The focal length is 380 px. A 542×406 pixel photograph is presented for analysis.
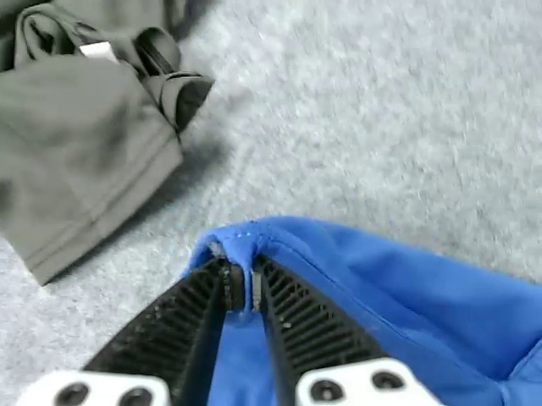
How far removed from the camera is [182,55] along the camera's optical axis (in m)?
0.255

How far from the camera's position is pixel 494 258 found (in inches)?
9.48

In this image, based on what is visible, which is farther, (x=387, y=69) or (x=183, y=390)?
(x=387, y=69)

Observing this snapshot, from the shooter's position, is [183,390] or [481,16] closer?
[183,390]

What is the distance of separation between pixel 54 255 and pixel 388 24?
257 millimetres

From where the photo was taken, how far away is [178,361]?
82 millimetres

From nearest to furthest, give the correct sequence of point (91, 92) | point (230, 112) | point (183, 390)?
point (183, 390)
point (91, 92)
point (230, 112)

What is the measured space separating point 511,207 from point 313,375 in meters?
0.231

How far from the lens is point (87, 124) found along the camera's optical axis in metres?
0.200

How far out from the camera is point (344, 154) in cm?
24.8

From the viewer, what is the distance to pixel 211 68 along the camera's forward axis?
0.254 meters

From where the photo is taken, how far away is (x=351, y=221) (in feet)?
0.794

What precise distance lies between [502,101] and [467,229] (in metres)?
0.091

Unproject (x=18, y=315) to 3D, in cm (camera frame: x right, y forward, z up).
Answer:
(-14.5, 23.0, -7.0)

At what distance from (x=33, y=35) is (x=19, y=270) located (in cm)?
14.3

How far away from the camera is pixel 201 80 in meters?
0.207

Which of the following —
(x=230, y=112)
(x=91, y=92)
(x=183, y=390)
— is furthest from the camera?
(x=230, y=112)

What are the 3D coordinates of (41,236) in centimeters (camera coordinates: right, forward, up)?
(-12.5, 22.0, -2.2)

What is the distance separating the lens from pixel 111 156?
0.672 feet

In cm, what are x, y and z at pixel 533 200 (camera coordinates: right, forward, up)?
(17.5, 24.7, -0.1)

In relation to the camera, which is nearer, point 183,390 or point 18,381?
point 183,390

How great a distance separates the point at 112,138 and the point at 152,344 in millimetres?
142

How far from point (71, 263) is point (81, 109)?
9.5cm
